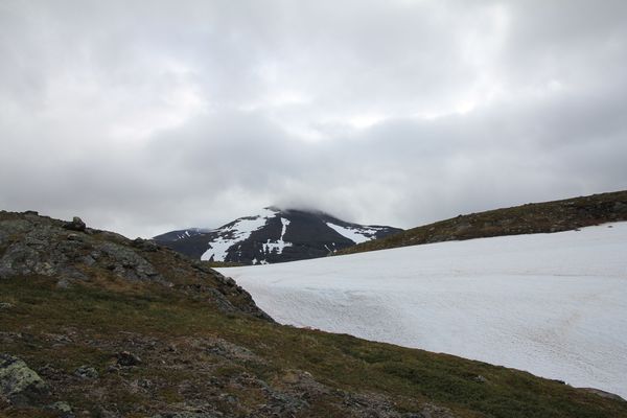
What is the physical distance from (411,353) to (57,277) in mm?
26699

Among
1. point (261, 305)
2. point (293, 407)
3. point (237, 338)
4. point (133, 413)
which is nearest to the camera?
point (133, 413)

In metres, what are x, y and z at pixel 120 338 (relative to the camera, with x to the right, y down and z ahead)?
(-9.53, 6.38, 22.67)

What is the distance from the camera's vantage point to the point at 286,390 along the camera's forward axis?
65.4ft

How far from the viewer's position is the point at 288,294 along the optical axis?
5566cm

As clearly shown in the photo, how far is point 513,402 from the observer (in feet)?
82.3

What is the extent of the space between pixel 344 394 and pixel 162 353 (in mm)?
8687

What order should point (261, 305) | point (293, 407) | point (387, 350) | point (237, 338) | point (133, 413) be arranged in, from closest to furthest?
point (133, 413) → point (293, 407) → point (237, 338) → point (387, 350) → point (261, 305)

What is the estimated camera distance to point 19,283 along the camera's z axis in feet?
106

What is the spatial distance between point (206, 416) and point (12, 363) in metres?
6.89

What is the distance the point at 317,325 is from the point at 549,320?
22.4 m

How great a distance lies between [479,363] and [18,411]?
2981 centimetres

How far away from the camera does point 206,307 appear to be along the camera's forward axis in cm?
3622

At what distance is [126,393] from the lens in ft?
54.2

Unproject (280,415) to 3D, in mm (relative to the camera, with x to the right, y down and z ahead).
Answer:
(-1252, 7850, 17453)

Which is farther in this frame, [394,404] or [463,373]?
[463,373]

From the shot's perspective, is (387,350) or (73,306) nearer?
(73,306)

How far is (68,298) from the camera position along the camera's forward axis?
99.2 ft

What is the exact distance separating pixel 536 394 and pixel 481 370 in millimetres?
3918

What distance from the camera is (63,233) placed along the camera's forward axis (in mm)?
40438

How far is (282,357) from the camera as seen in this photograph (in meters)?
25.3

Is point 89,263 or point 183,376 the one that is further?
point 89,263

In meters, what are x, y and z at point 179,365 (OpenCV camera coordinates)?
(-6.02, 7.01, 20.58)
